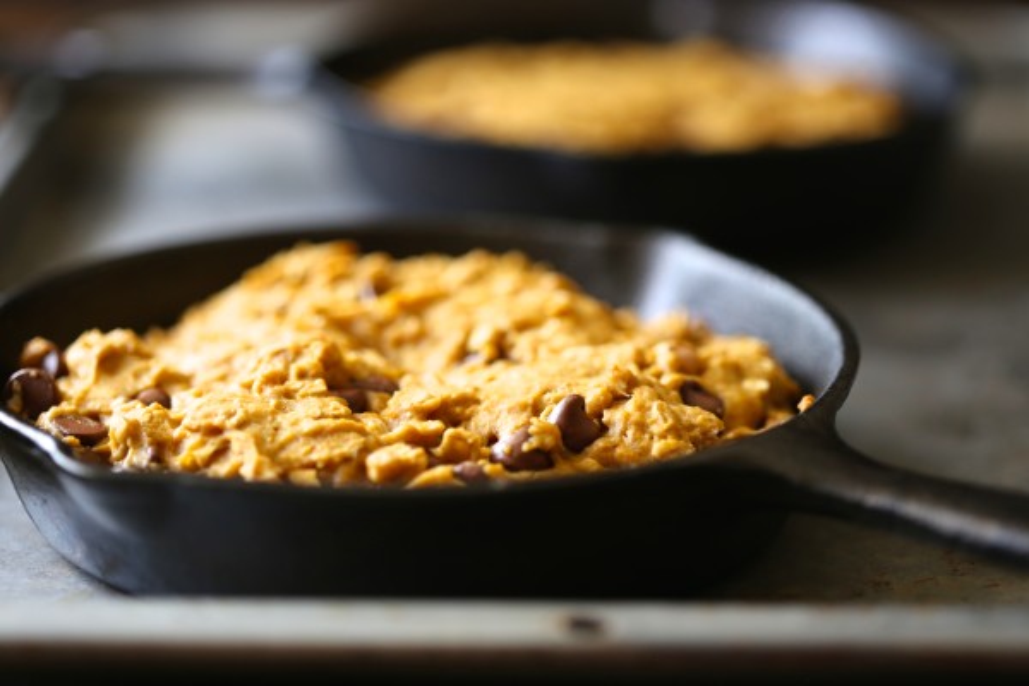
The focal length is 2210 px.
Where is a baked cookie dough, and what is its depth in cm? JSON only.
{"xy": [628, 100], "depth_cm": 57.8}
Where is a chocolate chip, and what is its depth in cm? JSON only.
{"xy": [518, 455], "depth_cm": 35.1}
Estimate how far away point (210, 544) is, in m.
0.336
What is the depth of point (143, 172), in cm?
62.5
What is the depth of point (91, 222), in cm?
57.8
